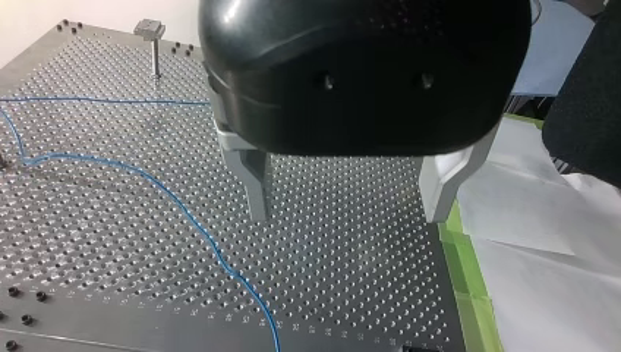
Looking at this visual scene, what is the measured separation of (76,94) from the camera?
78.4cm

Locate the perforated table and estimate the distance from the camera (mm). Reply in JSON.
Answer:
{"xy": [352, 280], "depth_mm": 599}

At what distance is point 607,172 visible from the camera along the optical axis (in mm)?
924

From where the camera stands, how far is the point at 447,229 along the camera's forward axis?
71.1 cm

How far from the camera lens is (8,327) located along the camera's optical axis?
1.523 ft

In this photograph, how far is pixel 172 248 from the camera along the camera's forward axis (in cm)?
58.0

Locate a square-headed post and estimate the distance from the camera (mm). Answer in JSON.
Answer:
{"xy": [150, 28], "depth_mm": 777}

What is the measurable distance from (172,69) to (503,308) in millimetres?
744

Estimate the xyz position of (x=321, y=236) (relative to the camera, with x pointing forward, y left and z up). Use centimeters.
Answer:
(64.7, -0.9, -6.8)

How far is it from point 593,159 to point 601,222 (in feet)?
0.547

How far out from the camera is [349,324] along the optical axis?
548 millimetres

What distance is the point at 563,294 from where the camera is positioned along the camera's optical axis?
2.181 ft

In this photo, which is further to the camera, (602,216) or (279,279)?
(602,216)

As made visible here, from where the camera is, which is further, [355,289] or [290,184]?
[290,184]

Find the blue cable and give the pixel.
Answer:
[182, 206]

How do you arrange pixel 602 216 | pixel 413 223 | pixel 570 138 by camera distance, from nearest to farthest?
pixel 413 223, pixel 602 216, pixel 570 138

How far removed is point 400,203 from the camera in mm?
738

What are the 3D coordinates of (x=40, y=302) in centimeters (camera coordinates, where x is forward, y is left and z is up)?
(49.1, 30.3, -12.4)

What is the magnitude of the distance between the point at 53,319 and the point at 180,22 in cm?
115.1

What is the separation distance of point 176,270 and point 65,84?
1.531 ft
